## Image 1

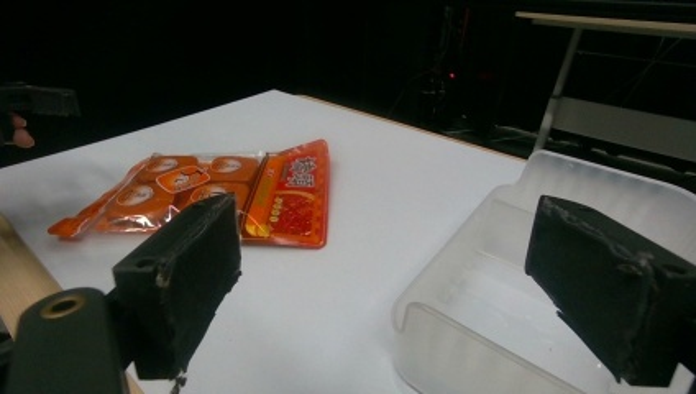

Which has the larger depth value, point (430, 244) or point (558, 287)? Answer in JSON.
{"answer": "point (430, 244)"}
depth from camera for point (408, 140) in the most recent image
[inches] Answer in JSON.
{"answer_in": 22.3}
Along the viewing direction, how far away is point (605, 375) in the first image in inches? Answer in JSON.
{"answer_in": 9.5}
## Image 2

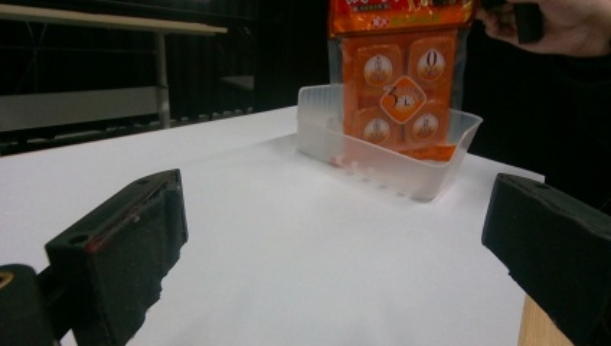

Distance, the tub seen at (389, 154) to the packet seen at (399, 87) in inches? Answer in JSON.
{"answer_in": 3.8}
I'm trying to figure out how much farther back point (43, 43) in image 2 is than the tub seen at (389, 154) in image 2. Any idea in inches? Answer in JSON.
{"answer_in": 42.4}
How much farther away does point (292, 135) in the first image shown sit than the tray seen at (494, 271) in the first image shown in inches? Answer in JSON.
{"answer_in": 9.9}
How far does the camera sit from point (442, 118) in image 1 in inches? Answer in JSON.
{"answer_in": 85.0}
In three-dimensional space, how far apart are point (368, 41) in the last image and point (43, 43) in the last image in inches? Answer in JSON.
{"answer_in": 68.5}
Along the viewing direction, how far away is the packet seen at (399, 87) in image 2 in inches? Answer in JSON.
{"answer_in": 15.9}
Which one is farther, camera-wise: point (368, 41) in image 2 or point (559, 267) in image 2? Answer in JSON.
{"answer": "point (368, 41) in image 2"}
